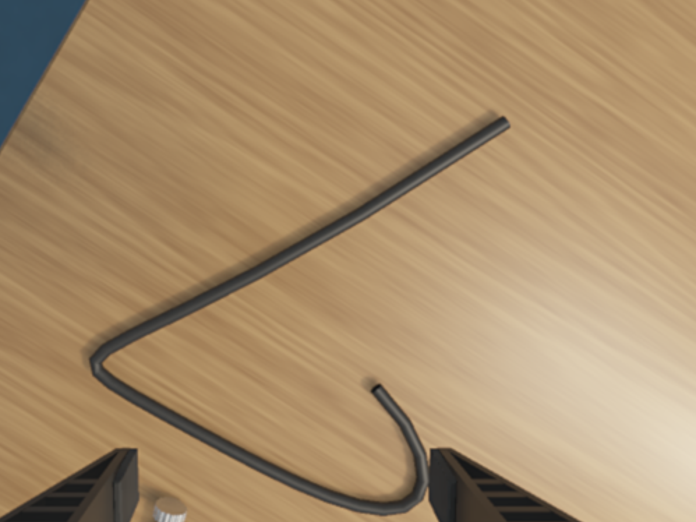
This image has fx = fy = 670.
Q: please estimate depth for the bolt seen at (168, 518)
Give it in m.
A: 0.279 meters
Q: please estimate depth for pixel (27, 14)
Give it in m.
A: 0.826 meters
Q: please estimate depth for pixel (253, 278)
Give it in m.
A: 0.275 meters
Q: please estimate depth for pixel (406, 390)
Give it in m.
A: 0.296 meters
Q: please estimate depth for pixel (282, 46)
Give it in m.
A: 0.268 meters
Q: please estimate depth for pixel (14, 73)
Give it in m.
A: 0.835 meters
